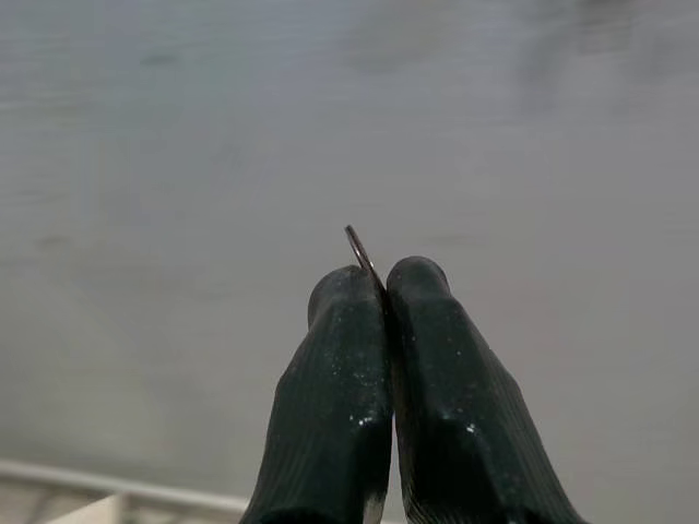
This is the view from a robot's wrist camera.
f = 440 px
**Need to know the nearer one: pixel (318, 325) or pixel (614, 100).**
Pixel (318, 325).

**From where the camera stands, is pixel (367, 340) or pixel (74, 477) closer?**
Pixel (367, 340).

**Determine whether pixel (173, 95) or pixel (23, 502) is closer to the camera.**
Pixel (173, 95).

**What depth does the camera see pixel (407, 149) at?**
Approximately 31.4 cm.

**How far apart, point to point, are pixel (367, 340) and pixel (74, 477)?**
Approximately 102.2 cm.

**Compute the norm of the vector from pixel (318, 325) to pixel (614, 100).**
Approximately 28.1 cm.

